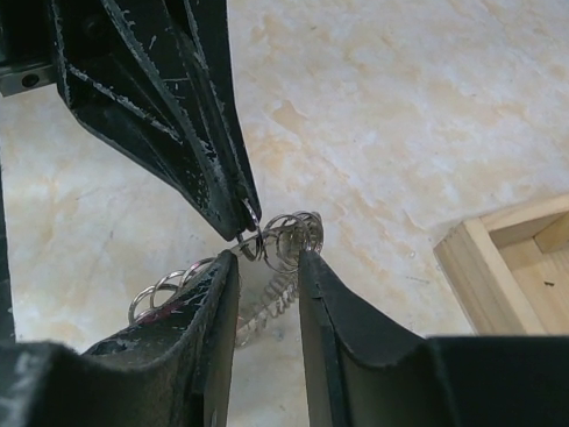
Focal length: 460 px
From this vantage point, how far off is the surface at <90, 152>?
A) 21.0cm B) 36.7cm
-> B
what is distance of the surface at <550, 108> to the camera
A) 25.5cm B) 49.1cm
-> B
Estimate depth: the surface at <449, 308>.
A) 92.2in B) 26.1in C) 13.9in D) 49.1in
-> C
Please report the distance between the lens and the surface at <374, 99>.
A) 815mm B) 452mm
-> B
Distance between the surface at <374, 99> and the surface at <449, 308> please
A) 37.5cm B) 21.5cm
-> B
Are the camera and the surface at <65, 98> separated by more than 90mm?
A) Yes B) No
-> A
